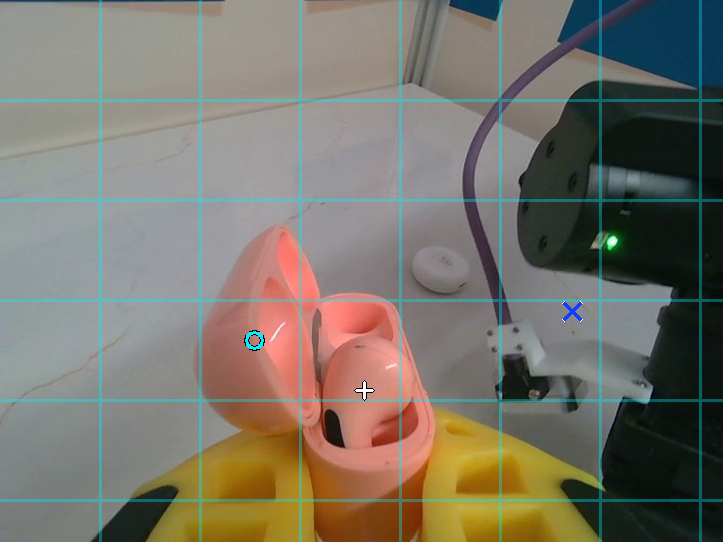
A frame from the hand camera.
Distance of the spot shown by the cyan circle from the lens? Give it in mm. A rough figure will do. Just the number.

59

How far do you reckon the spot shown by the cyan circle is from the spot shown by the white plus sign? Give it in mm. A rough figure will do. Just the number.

20

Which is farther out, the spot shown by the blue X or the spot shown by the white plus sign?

spot shown by the blue X

